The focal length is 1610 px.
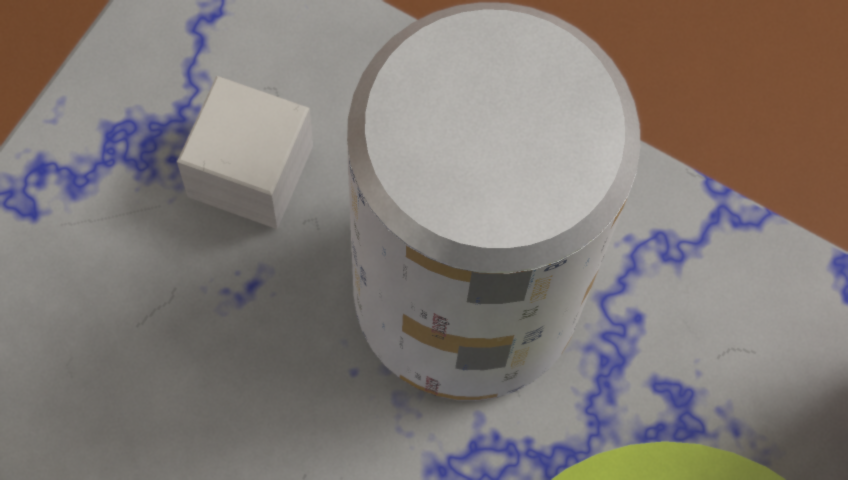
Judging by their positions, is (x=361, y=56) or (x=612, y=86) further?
(x=361, y=56)

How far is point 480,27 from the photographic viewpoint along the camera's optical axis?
0.365 metres

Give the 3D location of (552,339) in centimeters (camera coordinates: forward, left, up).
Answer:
(42.2, -3.4, -2.6)

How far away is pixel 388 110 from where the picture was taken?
0.357 m

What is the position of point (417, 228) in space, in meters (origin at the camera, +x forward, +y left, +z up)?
(0.349, 0.001, 0.002)

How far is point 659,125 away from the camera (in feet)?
4.312

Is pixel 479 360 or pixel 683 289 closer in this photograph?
pixel 479 360

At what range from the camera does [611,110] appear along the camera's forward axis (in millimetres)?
359

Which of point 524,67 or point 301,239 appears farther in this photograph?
point 301,239

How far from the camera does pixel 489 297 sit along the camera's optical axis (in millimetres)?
366

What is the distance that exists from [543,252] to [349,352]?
128 millimetres

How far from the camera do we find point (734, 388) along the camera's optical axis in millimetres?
464

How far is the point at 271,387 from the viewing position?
46.0 centimetres

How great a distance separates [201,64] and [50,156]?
5.4cm

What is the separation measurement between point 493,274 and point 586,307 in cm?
12.5

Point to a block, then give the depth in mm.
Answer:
(246, 152), 454 mm

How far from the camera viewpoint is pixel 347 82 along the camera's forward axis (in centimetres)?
49.4

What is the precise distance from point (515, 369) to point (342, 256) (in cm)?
7.1
